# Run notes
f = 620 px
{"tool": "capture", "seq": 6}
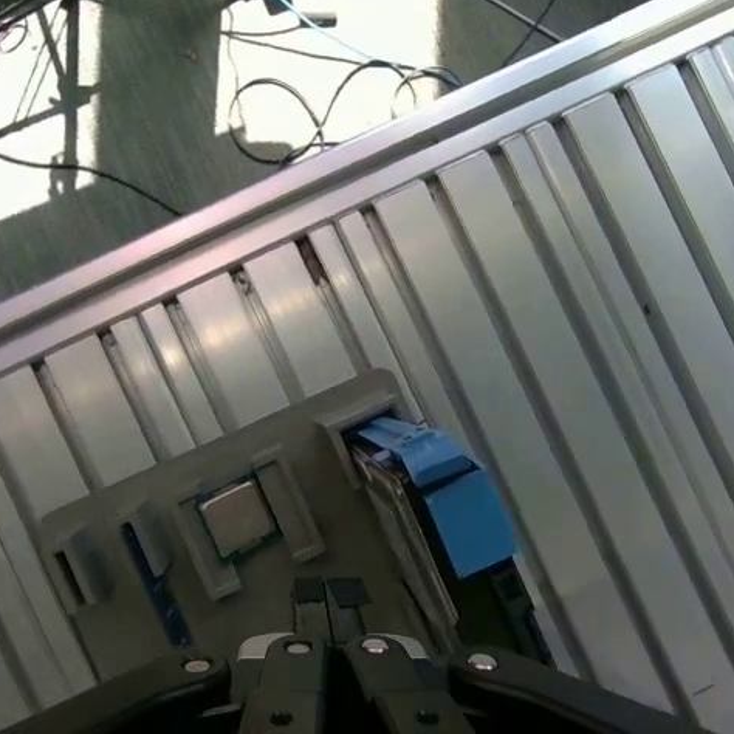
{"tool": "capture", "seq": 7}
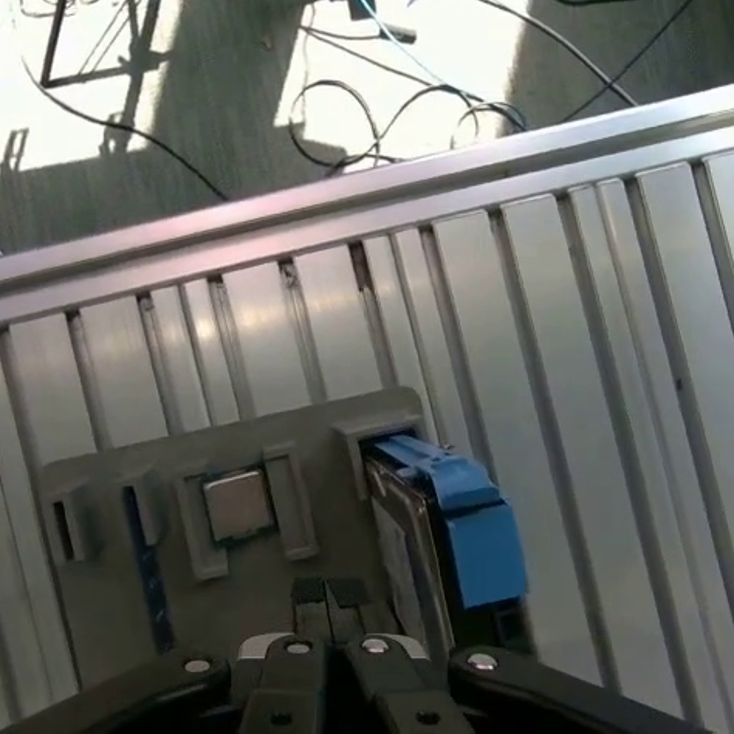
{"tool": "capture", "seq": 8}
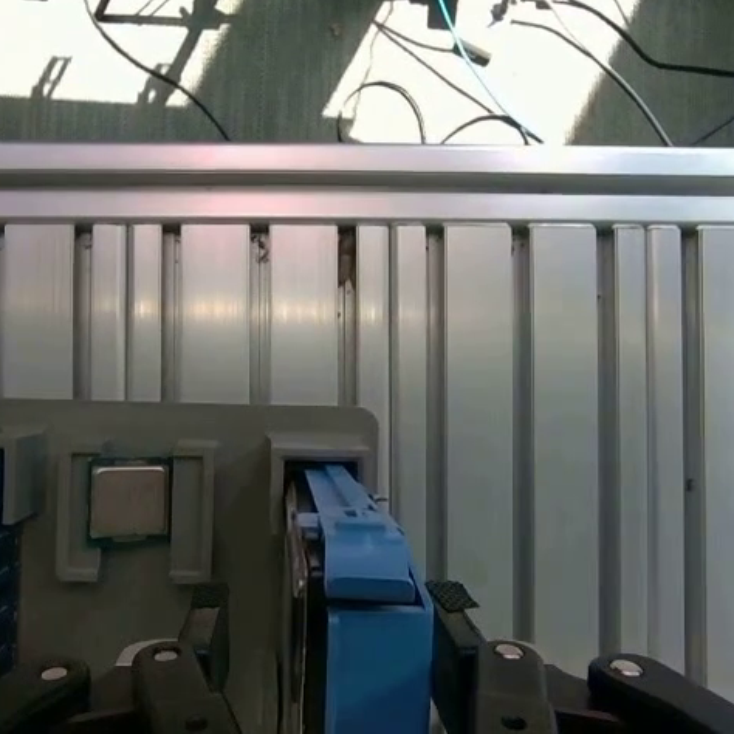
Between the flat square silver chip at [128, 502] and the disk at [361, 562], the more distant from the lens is the flat square silver chip.
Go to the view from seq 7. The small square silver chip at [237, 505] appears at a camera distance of 317 millimeters.
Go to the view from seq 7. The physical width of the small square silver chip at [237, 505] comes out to 32 millimeters.
